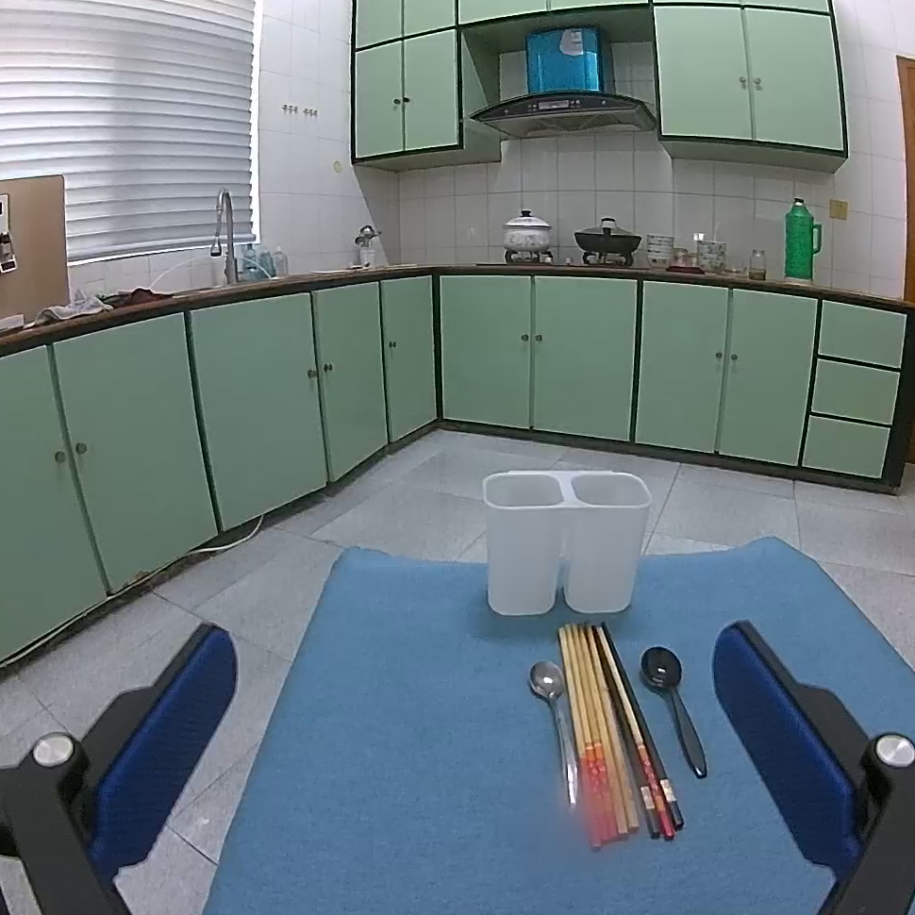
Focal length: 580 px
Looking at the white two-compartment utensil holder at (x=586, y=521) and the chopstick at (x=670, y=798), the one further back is the white two-compartment utensil holder.
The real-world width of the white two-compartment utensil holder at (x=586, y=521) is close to 14 centimeters.
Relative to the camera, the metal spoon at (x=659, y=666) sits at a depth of 45 centimeters.
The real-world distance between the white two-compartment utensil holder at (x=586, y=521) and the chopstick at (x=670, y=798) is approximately 25 centimeters.
